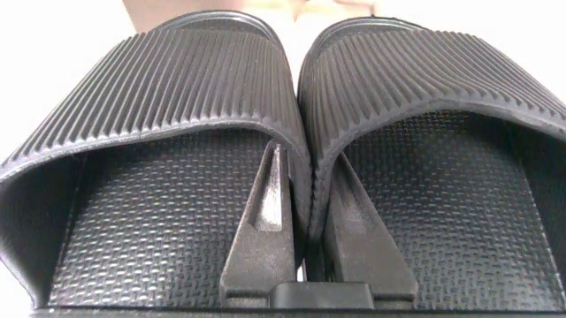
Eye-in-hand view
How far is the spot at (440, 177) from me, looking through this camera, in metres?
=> The distance between the lens and the spot at (440, 177) is 0.155 m.
